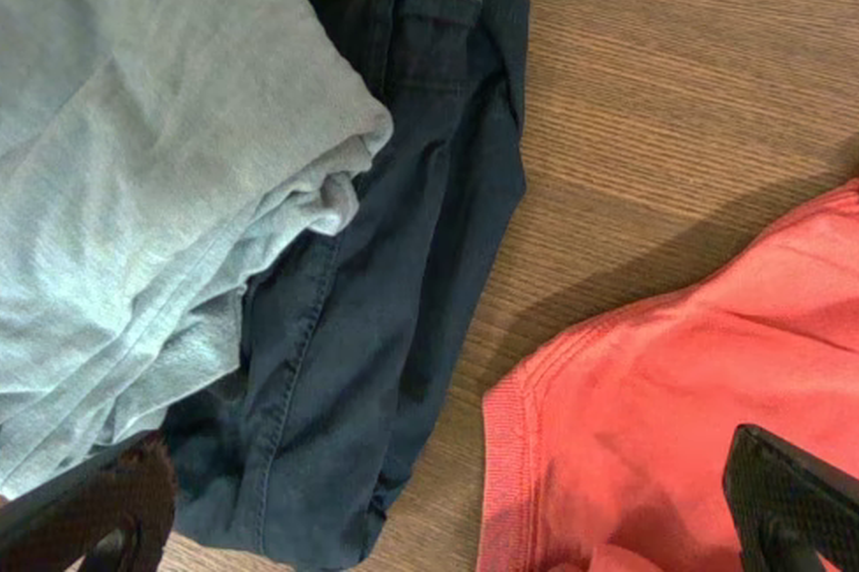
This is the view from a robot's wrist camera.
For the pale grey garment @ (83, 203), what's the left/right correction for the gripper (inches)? 5 inches left.
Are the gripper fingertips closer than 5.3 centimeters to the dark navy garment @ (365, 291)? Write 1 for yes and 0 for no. 0
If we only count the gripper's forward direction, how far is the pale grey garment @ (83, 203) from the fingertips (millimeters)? Close to 100 millimeters.
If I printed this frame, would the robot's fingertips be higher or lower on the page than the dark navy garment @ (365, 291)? The robot's fingertips are lower in the frame.
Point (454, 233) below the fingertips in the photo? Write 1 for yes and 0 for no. 0.
